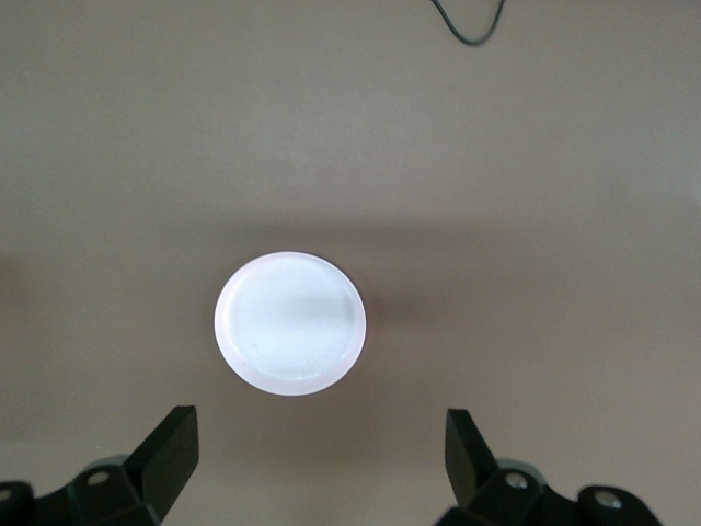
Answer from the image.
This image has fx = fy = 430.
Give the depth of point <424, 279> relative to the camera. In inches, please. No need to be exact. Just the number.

21

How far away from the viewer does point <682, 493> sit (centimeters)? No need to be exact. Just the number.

60

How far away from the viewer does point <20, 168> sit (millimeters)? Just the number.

488

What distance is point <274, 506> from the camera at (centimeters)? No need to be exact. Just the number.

59

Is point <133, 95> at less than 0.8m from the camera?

Yes.

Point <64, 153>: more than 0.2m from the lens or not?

Yes.

